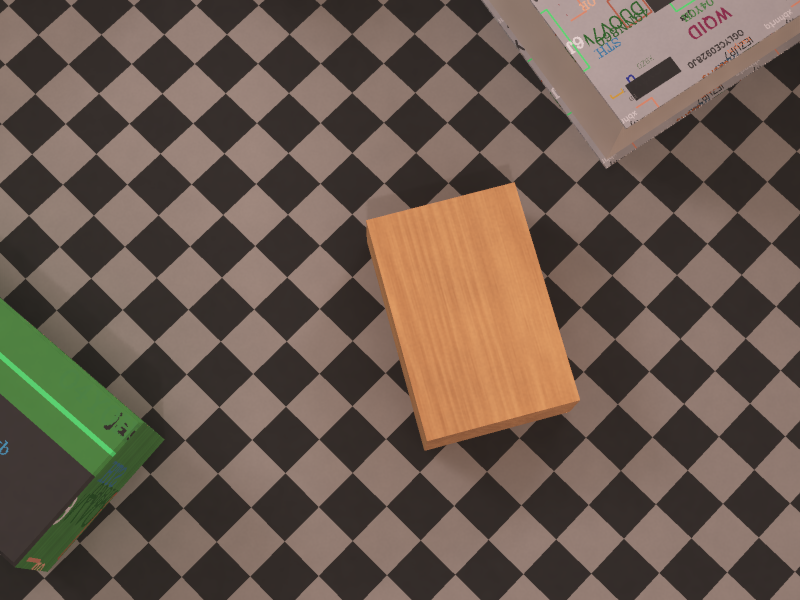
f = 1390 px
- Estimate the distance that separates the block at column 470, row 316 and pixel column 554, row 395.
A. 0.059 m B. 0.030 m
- B
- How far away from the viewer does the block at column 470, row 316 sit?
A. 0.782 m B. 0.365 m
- B
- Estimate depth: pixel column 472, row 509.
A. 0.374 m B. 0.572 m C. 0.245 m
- A
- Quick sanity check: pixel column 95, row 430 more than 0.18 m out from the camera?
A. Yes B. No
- A
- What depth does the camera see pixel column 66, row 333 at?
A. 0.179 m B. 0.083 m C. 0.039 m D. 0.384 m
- D
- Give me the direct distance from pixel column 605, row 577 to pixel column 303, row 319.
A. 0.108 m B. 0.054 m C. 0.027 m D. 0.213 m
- A
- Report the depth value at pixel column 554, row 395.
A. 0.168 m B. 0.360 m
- B
